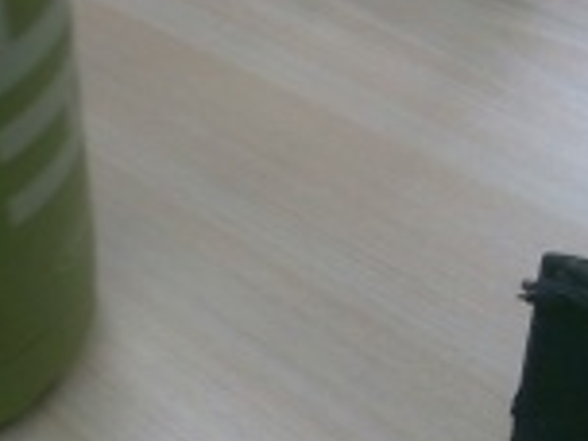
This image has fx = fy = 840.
Question: In terms of distance to the camera, which is greater: pixel 152,137 or pixel 9,253? Reply in plain English.
Answer: Pixel 152,137 is further away.

Question: In terms of distance to the camera, which is greater: pixel 203,299 or pixel 199,63? Reply in plain English.
Answer: Pixel 199,63 is further away.

Question: In terms of distance to the camera, which is greater: pixel 470,87 or pixel 199,257? Reply in plain English.
Answer: Pixel 470,87 is further away.

Question: Need depth of pixel 543,117 from the camera. Measure in cm. Reply in plain English.
Answer: 24.7 cm from the camera.

Question: Compute the norm of the vector from pixel 543,117 to pixel 470,87. Measure in cm. Reply in plain English.
Answer: Somewhere around 2.1 cm.

Question: Please give distance of pixel 203,299 from pixel 152,137. Measure in cm. Reply in plain English.
Answer: Close to 5.7 cm.

